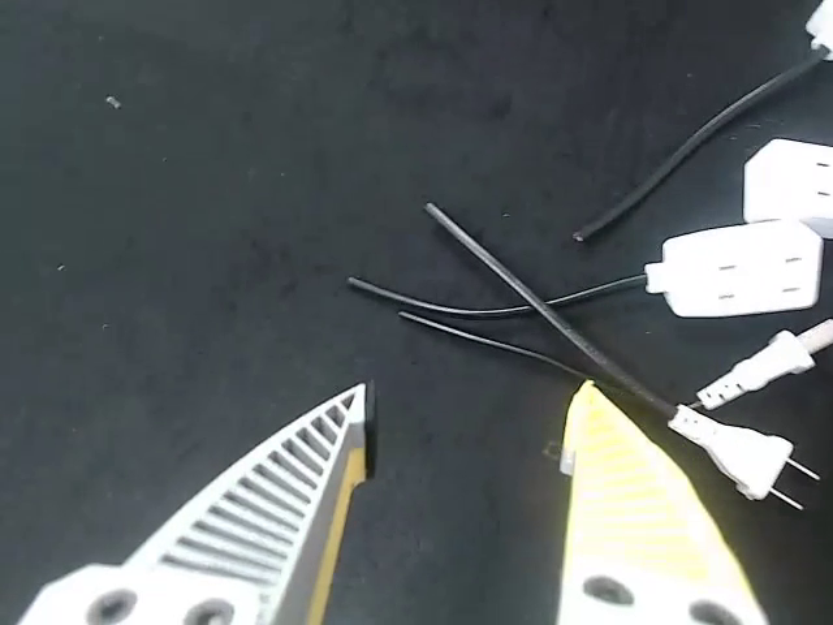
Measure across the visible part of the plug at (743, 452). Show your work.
Real size ≈ 2.0 cm
Edges: (734, 481), (751, 429)
Size in the image = √((751 − 734)² + (481 − 429)²) = 55 px
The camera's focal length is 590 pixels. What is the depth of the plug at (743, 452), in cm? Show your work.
Depth = focal length × real size / size in the image = 590 × 2.0 / 55 = 21.5 cm
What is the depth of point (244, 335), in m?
0.271
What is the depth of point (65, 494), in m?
0.272
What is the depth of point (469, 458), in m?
0.243
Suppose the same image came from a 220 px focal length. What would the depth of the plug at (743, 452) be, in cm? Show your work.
Depth = focal length × real size / size in the image = 220 × 2.0 / 55 = 8.0 cm
